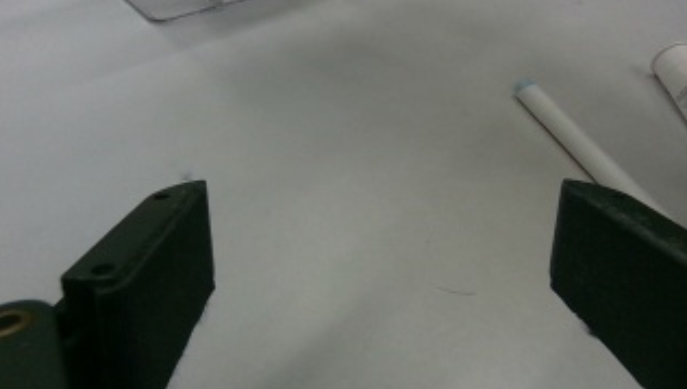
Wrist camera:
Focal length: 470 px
Query: So which is further, the spot at (475,103) or the spot at (416,3)?
Result: the spot at (416,3)
Query: distance from camera to the spot at (259,264) in m?
Result: 0.171 m
Query: Depth to the spot at (572,83), please. Use m.
Result: 0.291 m
Query: So which is further, the spot at (683,64) or the spot at (318,194)?
Result: the spot at (683,64)
Query: Looking at this photo, what's the depth of the spot at (483,177) in m?
Result: 0.221 m
